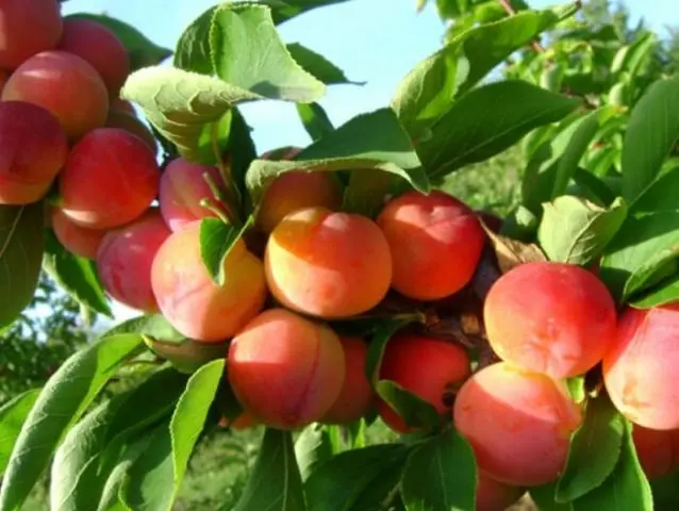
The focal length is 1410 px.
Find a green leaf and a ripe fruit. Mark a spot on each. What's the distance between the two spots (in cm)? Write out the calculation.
Green leaf: pixel (350, 153), depth ~ 46.0 cm
Ripe fruit: pixel (550, 318), depth ~ 47.2 cm
Difference across the image ~ 8.6 cm
Depth difference = 47.2 - 46.0 = 1.2 cm
Distance = sqrt(difference across the image**2 + depth difference**2) = sqrt(8.6**2 + 1.2**2) = 8.7 cm
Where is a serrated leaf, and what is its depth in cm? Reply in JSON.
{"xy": [464, 65], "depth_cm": 49.4}
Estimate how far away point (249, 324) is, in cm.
50.2
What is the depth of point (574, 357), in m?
0.47
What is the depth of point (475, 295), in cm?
52.7
